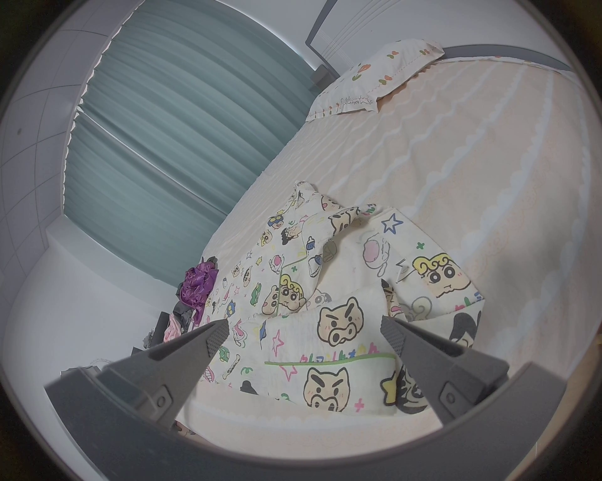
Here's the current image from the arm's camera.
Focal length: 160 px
Does the camera see the spot at 182,319 at a greater distance than the spot at 343,201? (yes/no) Yes.
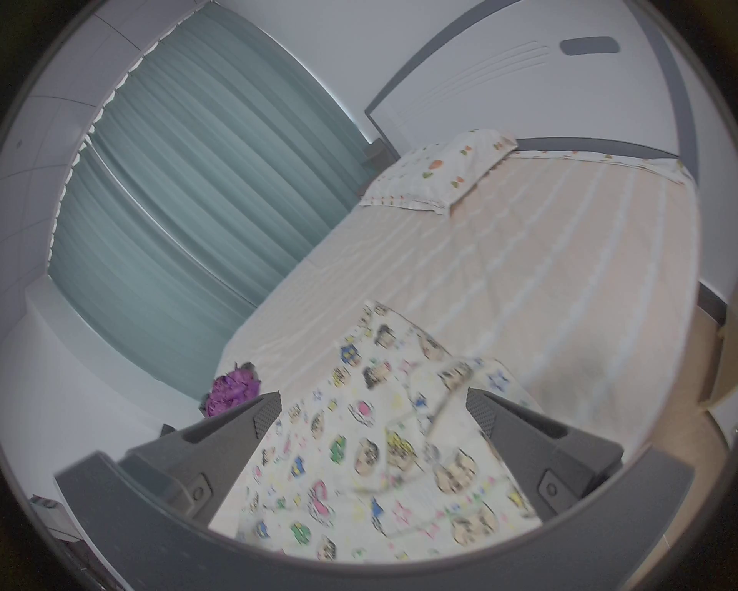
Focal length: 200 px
Does the camera see the spot at 457,212 at a greater distance than the spot at 191,298? (yes/no) No.
